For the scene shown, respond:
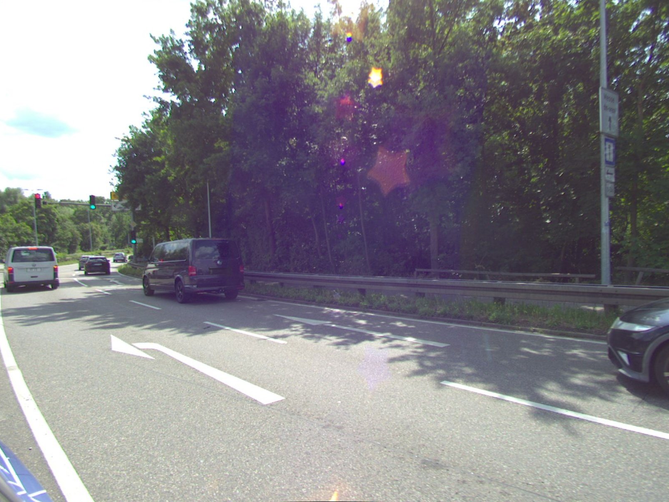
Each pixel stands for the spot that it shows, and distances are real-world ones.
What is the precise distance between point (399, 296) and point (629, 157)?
6.76 m

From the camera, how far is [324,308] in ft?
37.1

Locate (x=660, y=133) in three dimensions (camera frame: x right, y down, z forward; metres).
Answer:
(7.61, -2.67, 9.74)

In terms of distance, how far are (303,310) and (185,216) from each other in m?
21.5

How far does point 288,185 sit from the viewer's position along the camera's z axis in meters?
15.8

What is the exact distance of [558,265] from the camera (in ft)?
43.5

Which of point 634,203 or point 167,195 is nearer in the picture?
point 634,203

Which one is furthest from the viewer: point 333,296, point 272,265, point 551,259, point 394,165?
point 272,265

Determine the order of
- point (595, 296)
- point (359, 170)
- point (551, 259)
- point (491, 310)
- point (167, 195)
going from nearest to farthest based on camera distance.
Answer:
1. point (595, 296)
2. point (491, 310)
3. point (551, 259)
4. point (359, 170)
5. point (167, 195)

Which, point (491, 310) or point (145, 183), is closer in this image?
point (491, 310)

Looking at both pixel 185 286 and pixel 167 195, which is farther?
pixel 167 195

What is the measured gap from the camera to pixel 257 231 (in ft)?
87.9

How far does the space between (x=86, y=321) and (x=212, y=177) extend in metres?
9.56

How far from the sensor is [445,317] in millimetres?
8802

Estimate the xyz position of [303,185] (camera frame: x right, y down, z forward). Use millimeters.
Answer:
(-1342, -2743, 17836)

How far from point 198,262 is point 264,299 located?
113 inches

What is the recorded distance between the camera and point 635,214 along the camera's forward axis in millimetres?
11035

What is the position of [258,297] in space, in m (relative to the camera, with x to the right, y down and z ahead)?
(-2.59, 1.53, 14.13)

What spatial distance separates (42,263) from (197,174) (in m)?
7.97

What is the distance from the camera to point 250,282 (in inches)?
493

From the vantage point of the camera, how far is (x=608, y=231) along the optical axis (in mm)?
9368

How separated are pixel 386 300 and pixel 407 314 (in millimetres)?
1211

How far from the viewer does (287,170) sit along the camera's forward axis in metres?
15.9
